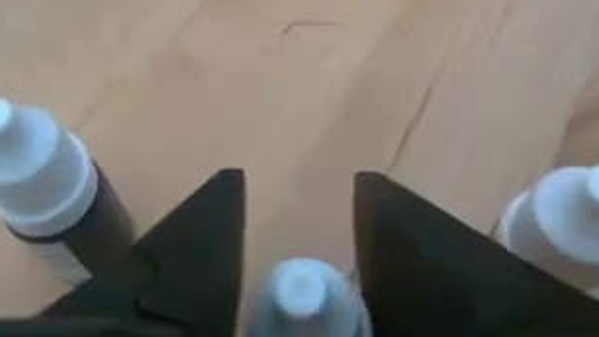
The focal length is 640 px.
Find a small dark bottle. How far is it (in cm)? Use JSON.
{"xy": [53, 200], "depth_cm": 10.2}
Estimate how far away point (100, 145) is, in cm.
14.4
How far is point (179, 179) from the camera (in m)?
0.137
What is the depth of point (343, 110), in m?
0.144
